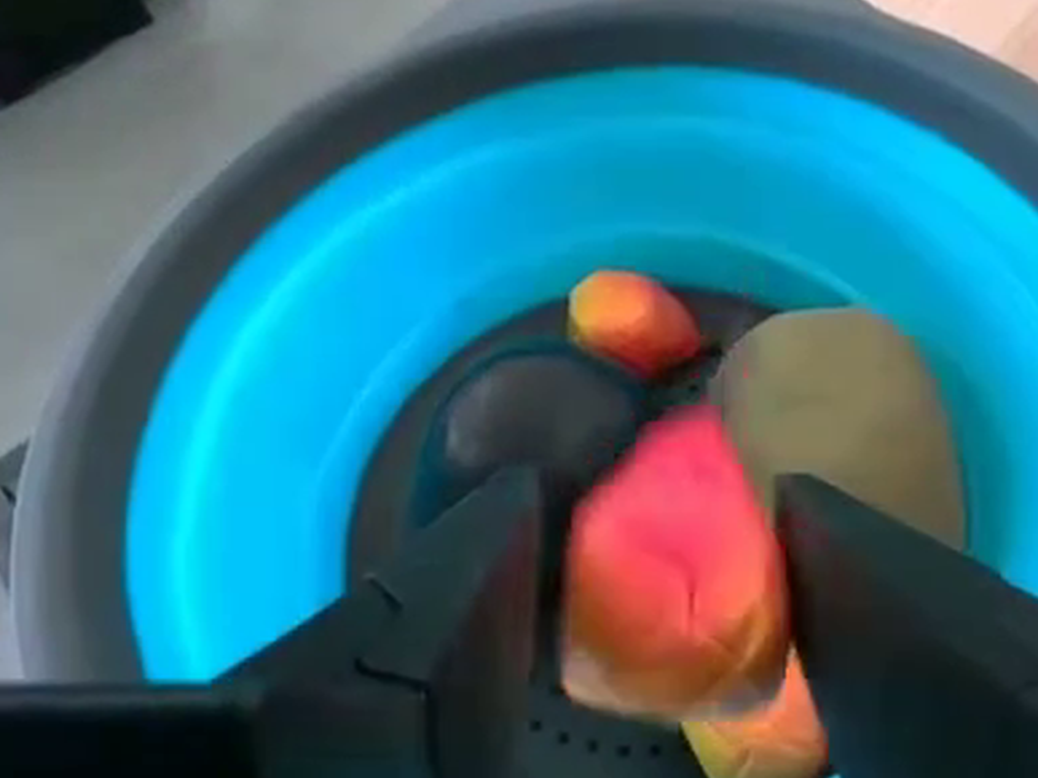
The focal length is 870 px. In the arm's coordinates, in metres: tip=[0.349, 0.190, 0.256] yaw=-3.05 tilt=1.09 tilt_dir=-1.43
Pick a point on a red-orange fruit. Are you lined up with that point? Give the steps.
Red-orange fruit: pixel (669, 575)
Where the gripper would land if lowered vertically: (659, 506)
Offset right in the picture ≈ 0.001 m
Offset up in the picture ≈ -0.015 m
Picture right, in the arm's axes = (cos(yaw), sin(yaw)) = (cos(-3.05), sin(-3.05)) = (-0.996, -0.091)
Picture up, in the arm's axes = (-sin(yaw), cos(yaw)) = (0.091, -0.996)
Move = offset right × picture right + offset up × picture up = 0.001 × (-0.996, -0.091) + (-0.015) × (0.091, -0.996) = (-0.002, 0.015) m
Target = tip + move = (0.349, 0.190) + (-0.002, 0.015) = (0.347, 0.205) m
Distance to move = √((-0.002)² + 0.015²) = 0.015 m
Lined up (within 0.02 m)? 0.015 < 0.02, so yes
